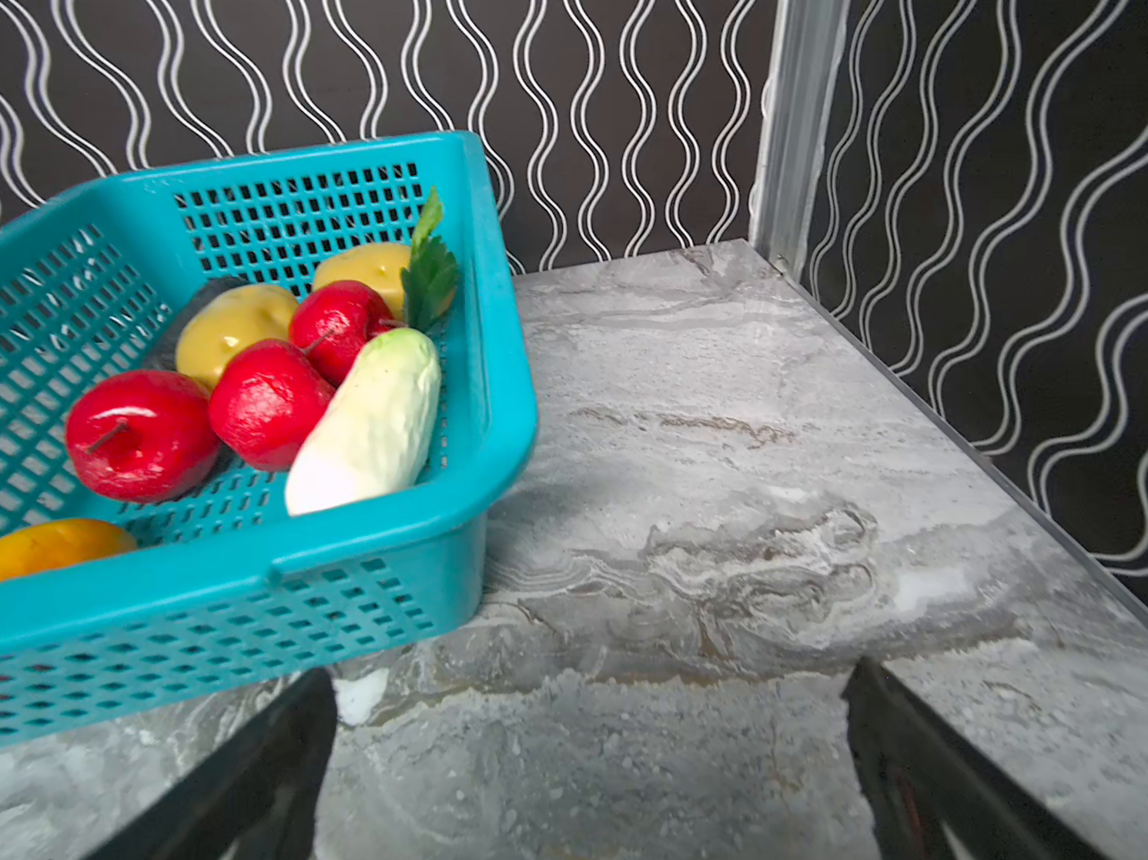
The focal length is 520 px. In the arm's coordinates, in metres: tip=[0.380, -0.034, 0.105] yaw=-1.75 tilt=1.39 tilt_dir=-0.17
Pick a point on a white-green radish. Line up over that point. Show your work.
White-green radish: at (366, 451)
Where the gripper would land: (608, 857)
Offset right in the image ~ -0.098 m
Offset up in the image ~ 0.119 m
Image right, in the arm's axes = (cos(yaw), sin(yaw)) = (cos(-1.75), sin(-1.75)) = (-0.178, -0.984)
Image up, in the arm's axes = (-sin(yaw), cos(yaw)) = (0.984, -0.178)
Move = offset right * image right + offset up * image up = -0.098 * (-0.178, -0.984) + 0.119 * (0.984, -0.178) = (0.135, 0.075) m
Goal = tip + move = (0.380, -0.034) + (0.135, 0.075) = (0.515, 0.041) m
Distance to move = sqrt(0.135**2 + 0.075**2) = 0.154 m
Lined up before moving (within 0.02 m)? 0.154 >= 0.02, so no
